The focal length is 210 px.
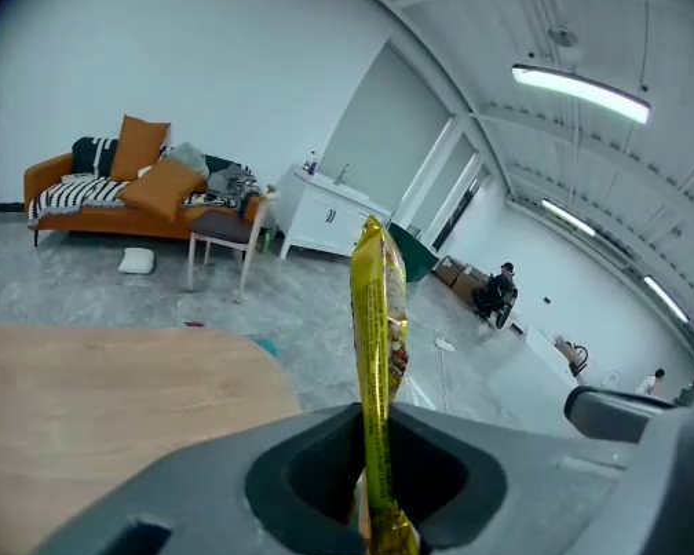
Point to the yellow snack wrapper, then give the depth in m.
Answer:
(376, 325), 0.100 m

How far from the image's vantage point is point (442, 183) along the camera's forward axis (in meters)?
3.270

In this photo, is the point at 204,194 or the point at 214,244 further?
the point at 214,244

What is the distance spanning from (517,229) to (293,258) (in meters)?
5.205

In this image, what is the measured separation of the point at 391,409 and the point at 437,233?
4137mm

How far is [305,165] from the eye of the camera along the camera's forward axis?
1895 millimetres

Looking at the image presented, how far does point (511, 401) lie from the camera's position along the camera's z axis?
132.3cm

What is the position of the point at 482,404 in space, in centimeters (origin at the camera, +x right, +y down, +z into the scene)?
(109.2, 102.0, 129.2)

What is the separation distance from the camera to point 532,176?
2.943 m

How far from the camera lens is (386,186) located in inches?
109.89

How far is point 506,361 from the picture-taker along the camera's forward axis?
144.5cm

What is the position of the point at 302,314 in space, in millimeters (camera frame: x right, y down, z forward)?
(-312, 254, 1416)

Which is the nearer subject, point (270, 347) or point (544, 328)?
point (270, 347)

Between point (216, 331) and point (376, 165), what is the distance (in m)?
2.645

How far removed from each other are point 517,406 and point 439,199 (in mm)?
3392

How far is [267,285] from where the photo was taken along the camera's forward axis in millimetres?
1524

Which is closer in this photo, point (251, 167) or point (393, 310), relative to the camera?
point (393, 310)

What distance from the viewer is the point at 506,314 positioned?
3.026 metres
